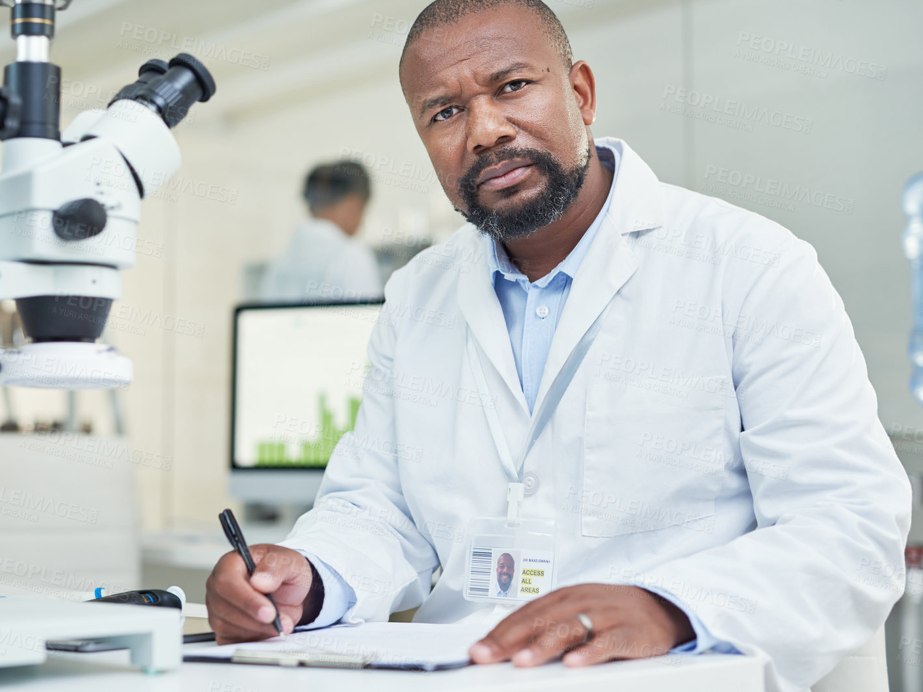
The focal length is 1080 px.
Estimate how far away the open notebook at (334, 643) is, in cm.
89.0
